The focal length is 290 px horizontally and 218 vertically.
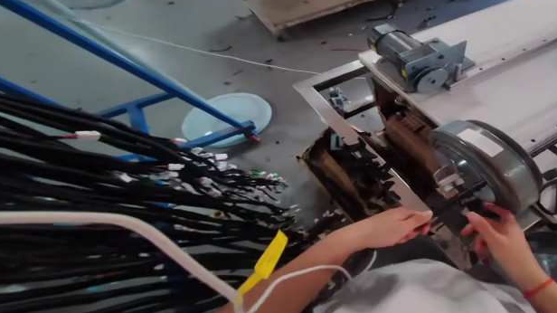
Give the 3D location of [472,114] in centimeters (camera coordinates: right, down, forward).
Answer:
(39.7, -11.6, 53.2)

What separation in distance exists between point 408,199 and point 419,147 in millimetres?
341

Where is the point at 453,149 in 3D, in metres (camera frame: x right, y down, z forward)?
(0.251, -0.008, 0.392)

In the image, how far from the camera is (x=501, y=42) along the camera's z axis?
572 millimetres

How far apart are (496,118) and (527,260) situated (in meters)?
0.380

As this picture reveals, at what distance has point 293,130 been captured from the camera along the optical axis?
6.161 ft

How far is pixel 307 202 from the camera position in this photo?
165.7cm

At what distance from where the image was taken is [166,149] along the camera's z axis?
0.823m

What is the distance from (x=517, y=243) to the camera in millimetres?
304

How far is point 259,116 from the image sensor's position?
189.2cm

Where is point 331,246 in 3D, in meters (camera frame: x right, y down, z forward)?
(0.062, 0.146, 0.383)

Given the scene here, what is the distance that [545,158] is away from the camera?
1.429 feet

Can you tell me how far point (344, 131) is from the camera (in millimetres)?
678

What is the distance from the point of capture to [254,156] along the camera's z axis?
1.889m

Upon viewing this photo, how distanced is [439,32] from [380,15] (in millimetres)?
1653

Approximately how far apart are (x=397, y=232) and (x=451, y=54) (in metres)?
0.504

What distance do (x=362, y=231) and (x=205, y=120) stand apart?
1.925m

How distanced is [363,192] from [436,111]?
0.586m
